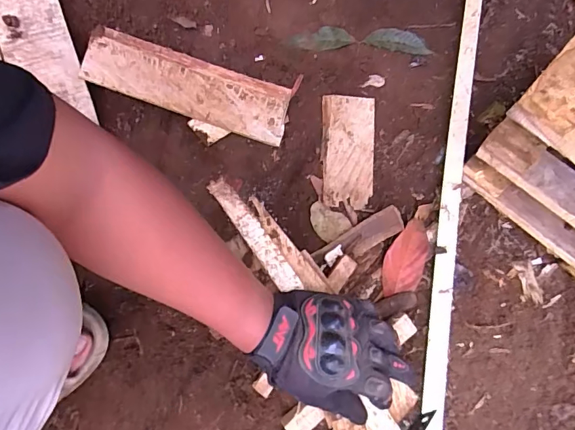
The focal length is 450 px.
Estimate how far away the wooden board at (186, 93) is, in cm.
63.2
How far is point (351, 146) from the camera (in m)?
0.642
